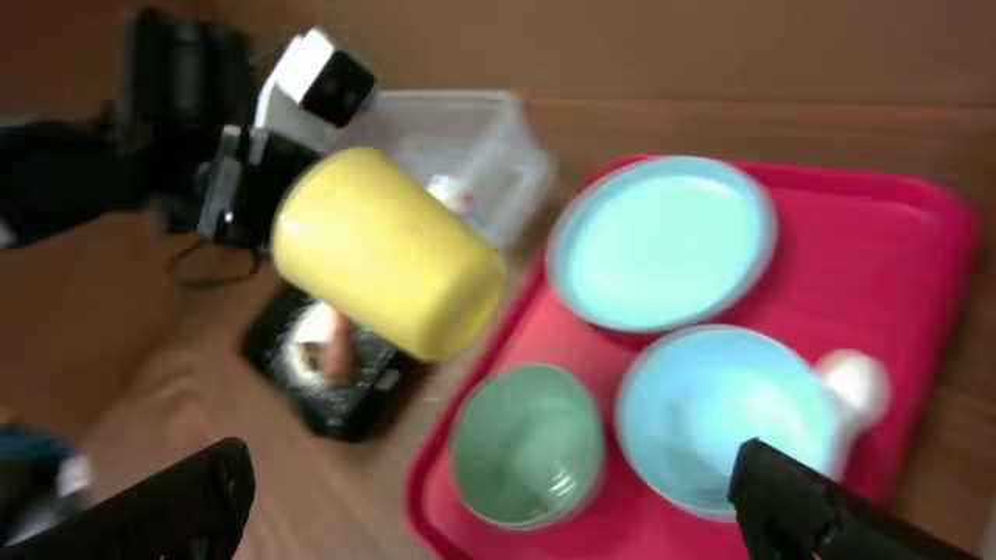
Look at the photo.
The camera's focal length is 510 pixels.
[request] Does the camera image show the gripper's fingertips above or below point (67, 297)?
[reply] Below
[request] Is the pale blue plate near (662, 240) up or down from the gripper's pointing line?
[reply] Down
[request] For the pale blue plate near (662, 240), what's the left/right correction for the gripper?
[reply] 14.9 cm to the right
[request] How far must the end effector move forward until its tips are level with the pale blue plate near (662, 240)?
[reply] Approx. 35.5 cm
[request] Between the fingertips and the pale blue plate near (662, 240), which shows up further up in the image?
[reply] The pale blue plate near (662, 240)
